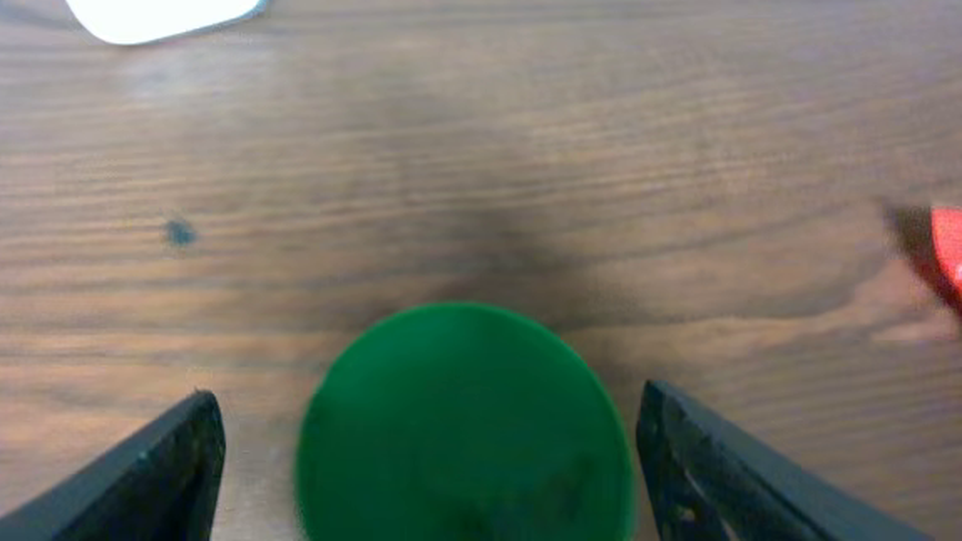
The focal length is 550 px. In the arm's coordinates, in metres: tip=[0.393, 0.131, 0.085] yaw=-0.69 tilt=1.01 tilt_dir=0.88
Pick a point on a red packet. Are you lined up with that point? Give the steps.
Red packet: at (946, 215)
Where the gripper would land if it went straight down: (420, 452)
Gap right in the image ~ 0.216 m
Gap up in the image ~ 0.109 m
Image right, in the arm's axes = (cos(yaw), sin(yaw)) = (cos(-0.69), sin(-0.69)) = (0.771, -0.637)
Image up, in the arm's axes = (-sin(yaw), cos(yaw)) = (0.637, 0.771)
Move = gap right * image right + gap up * image up = 0.216 * (0.771, -0.637) + 0.109 * (0.637, 0.771) = (0.236, -0.054) m
Target = tip + move = (0.393, 0.131) + (0.236, -0.054) = (0.629, 0.077) m
Distance to move = sqrt(0.236**2 + (-0.054)**2) = 0.242 m
Lined up (within 0.02 m)? 0.242 >= 0.02, so no
